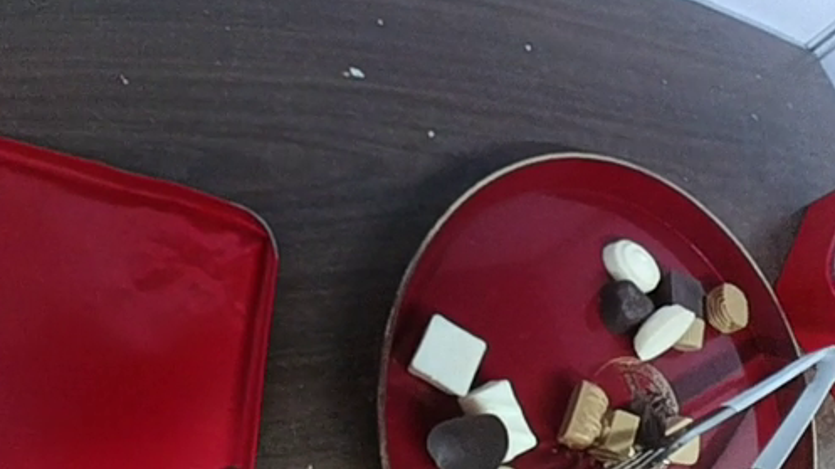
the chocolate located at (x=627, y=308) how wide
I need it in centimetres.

About 2.9 cm across.

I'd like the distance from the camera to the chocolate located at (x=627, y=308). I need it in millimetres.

About 298 mm.

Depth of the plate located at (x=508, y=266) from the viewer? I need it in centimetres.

29.3 cm.

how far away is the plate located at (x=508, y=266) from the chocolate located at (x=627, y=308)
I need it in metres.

They're about 0.070 m apart.

